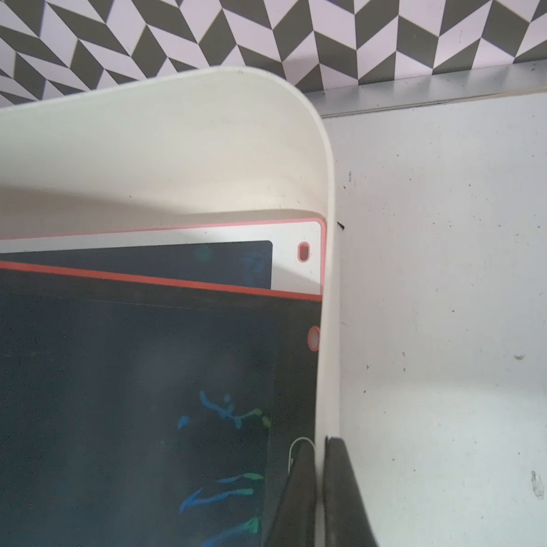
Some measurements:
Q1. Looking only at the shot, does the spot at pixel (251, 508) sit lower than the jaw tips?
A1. yes

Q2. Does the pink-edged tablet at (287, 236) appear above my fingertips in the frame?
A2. yes

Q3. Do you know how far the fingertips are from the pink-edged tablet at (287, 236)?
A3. 10.2 cm

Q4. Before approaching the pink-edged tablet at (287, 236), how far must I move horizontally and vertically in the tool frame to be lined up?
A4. left by 0.5 cm; up by 3.4 cm

